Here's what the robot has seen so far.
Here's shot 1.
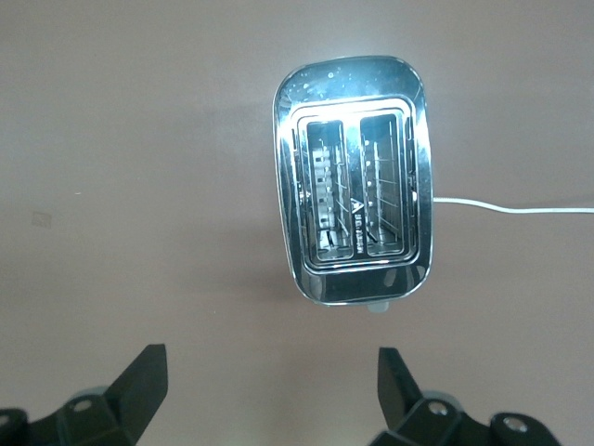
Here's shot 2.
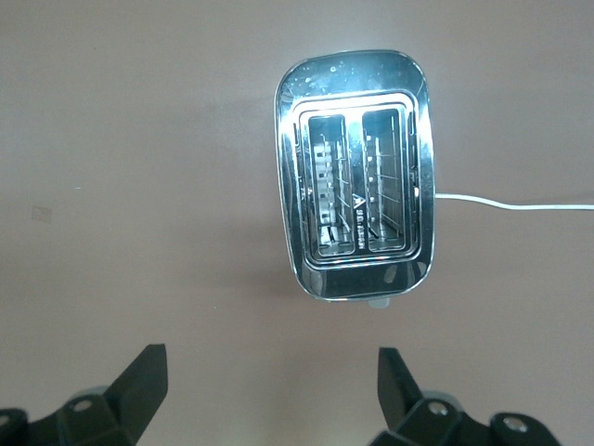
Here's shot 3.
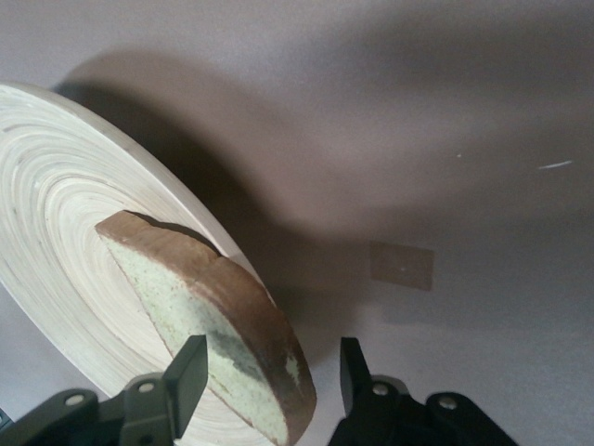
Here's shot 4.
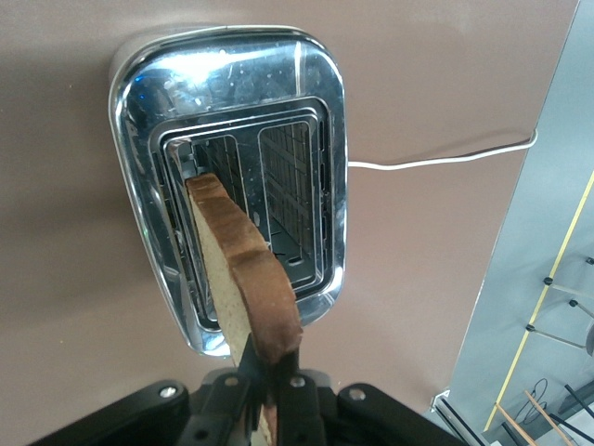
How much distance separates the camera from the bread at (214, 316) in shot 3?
14.3cm
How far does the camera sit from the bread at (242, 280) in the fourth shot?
13.7cm
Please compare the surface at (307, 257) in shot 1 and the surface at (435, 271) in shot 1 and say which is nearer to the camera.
the surface at (307, 257) in shot 1
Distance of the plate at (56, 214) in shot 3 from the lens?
25.7cm
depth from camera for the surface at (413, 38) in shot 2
50.2cm
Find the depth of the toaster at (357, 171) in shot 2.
35.4cm
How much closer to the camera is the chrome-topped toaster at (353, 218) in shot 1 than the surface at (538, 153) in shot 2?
16.3cm
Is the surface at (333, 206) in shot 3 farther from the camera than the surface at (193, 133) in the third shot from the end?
nope
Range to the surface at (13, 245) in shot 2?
56.3cm
